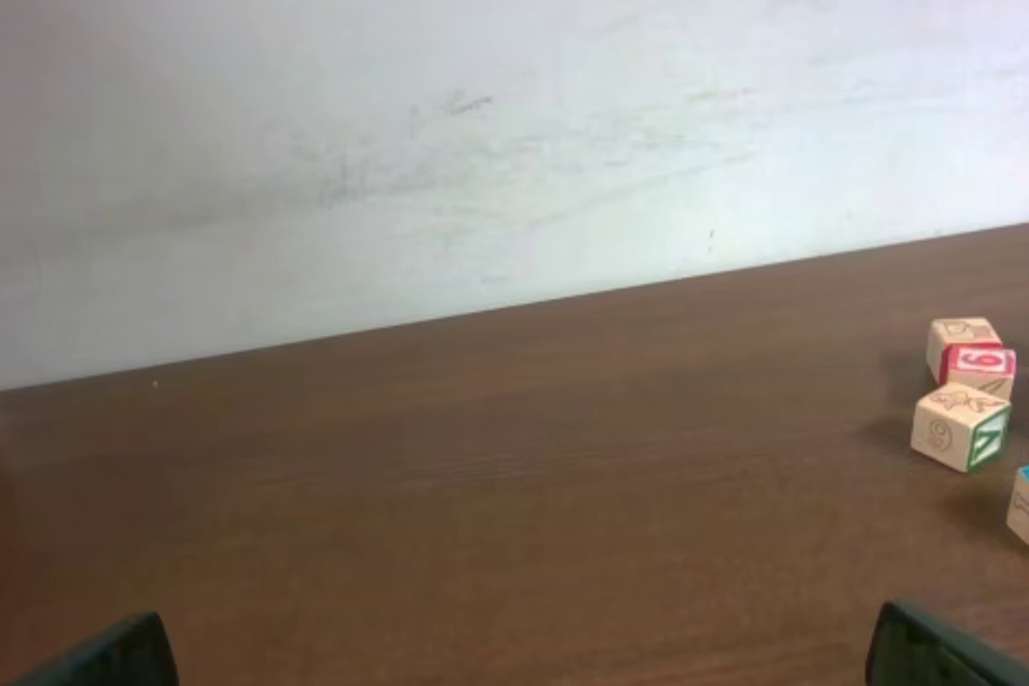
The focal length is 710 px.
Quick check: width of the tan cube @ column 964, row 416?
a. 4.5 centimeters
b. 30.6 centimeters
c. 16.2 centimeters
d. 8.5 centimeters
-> a
